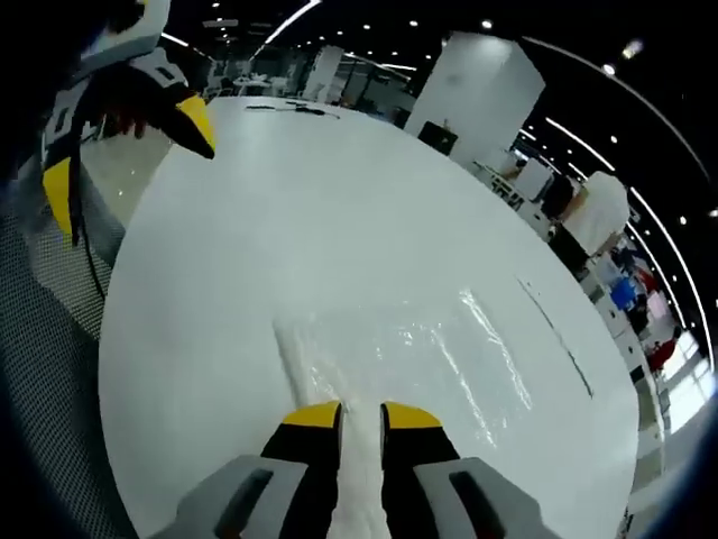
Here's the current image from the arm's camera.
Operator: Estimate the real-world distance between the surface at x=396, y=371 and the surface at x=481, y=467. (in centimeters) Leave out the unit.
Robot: 13.6
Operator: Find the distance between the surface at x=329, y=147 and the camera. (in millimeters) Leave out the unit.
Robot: 494
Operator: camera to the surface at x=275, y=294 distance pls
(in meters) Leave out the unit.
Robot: 0.191
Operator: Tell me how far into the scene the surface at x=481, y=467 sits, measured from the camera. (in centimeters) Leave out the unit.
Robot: 4.7
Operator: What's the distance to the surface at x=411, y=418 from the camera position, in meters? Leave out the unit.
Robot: 0.088
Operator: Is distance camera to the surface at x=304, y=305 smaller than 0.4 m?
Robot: yes
